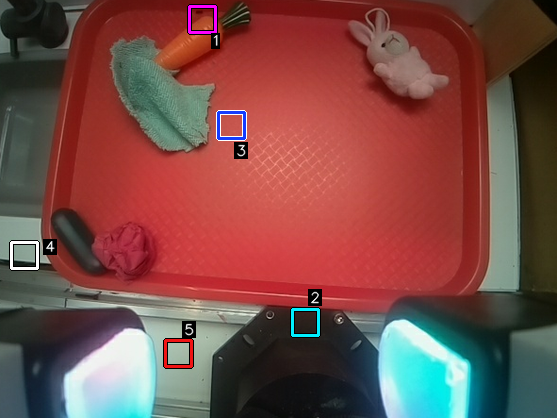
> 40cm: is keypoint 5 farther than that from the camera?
no
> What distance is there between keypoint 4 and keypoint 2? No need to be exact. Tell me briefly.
Roughly 28cm.
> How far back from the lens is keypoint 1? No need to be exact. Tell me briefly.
It's 28cm away.
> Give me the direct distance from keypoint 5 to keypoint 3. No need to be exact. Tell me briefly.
It's about 22cm.
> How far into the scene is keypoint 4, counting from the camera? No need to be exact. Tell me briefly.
Somewhere near 28cm.
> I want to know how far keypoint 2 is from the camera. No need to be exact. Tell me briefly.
Roughly 26cm.
